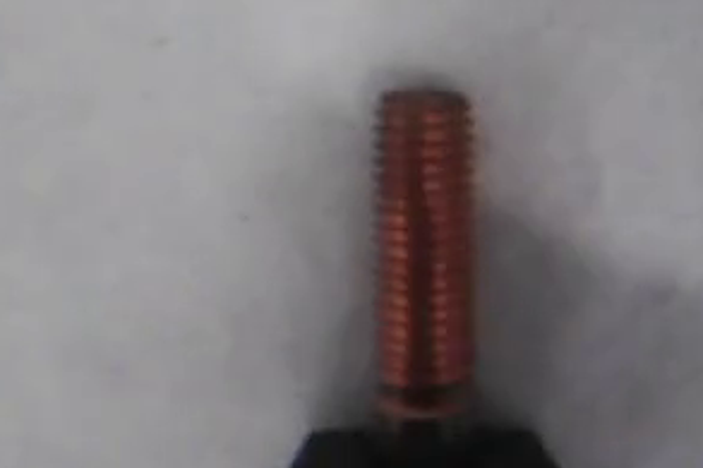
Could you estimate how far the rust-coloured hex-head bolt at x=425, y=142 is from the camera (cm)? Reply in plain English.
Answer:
Looking through the camera, the rust-coloured hex-head bolt at x=425, y=142 is about 10.7 centimeters away.
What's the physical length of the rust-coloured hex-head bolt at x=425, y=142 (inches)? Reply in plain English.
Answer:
The longest side of the rust-coloured hex-head bolt at x=425, y=142 is approximately 1.2 inches.
